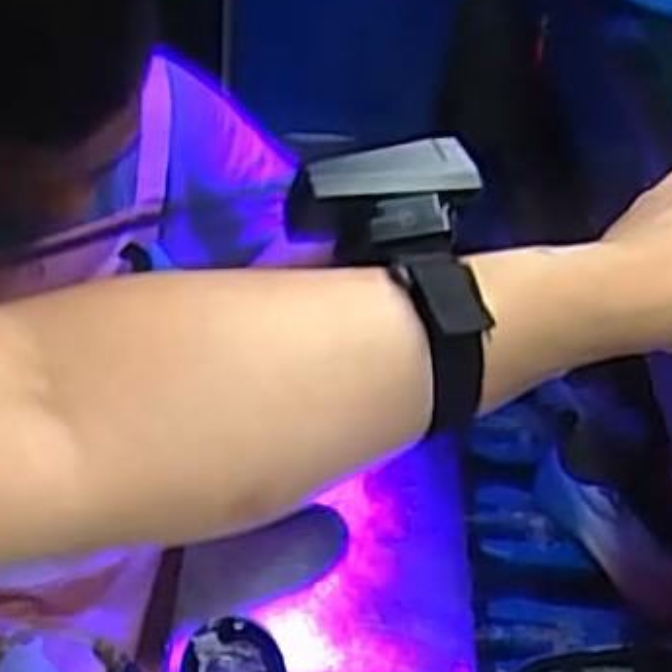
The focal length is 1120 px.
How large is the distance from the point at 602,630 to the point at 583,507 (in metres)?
0.113

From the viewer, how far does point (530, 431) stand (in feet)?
3.914

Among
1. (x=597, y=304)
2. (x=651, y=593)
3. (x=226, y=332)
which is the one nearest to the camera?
(x=226, y=332)

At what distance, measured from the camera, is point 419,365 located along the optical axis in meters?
0.389

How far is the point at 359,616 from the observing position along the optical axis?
2.925ft

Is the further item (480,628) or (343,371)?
(480,628)

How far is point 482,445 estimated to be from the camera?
45.42 inches

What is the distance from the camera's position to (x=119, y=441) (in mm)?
341

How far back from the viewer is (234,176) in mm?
1080

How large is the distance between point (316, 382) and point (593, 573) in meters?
0.711

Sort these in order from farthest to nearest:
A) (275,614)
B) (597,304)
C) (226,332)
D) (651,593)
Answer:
(651,593) > (275,614) > (597,304) > (226,332)

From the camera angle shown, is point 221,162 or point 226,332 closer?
point 226,332

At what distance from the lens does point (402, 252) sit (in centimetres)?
41.1

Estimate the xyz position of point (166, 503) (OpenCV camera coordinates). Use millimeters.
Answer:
(-54, 53, 348)

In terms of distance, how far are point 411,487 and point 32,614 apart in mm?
388

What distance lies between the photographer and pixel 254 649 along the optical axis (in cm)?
81.2

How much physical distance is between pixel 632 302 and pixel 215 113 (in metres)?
0.695

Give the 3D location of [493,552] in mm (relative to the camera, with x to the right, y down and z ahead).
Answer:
(146, 199, 1033)

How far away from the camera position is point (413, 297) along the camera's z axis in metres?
0.395

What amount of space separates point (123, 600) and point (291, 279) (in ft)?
2.527

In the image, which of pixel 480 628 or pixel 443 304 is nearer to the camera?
pixel 443 304

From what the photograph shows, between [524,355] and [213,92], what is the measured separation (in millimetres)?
709

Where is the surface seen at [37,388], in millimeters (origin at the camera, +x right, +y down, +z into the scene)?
(-92, 16, 338)
